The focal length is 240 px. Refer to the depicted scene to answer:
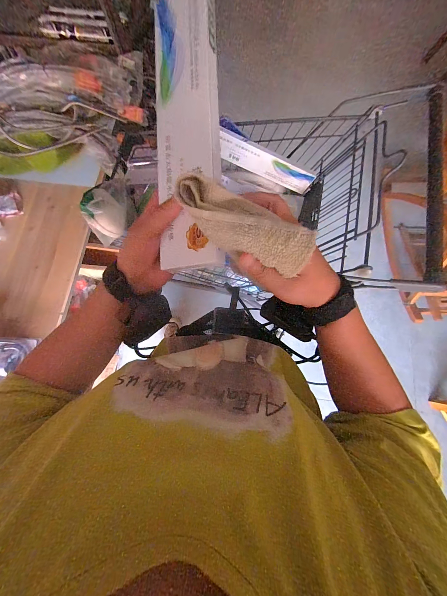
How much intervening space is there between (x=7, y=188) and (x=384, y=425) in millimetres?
1316

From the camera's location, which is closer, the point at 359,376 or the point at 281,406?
the point at 281,406

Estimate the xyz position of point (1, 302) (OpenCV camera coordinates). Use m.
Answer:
(-0.742, 0.015, 0.813)

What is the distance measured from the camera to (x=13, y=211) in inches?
35.22

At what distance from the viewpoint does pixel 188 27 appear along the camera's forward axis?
0.268m

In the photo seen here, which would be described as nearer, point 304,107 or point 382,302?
point 304,107

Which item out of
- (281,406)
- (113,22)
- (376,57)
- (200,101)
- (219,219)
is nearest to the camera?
(219,219)

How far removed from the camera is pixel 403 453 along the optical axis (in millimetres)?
229

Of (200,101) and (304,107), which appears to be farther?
(304,107)

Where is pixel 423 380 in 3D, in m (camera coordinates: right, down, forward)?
(1.047, 0.435, 1.274)

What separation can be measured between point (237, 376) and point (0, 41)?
5.522 feet

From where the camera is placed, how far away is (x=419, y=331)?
129.1cm

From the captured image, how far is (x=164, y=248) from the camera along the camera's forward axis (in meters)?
0.266

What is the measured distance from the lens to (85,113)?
1.013m

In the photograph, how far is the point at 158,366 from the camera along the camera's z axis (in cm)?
25.0

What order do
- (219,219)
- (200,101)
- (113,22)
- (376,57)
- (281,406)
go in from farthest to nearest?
(113,22) → (376,57) → (200,101) → (281,406) → (219,219)

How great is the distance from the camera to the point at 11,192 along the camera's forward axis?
91.9cm

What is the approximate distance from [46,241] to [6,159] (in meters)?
0.541

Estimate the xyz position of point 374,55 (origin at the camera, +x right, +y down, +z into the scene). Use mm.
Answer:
(361, -580, 581)

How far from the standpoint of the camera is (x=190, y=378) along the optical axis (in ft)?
0.792

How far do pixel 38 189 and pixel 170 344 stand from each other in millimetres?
952

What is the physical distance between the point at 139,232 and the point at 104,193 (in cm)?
48.3
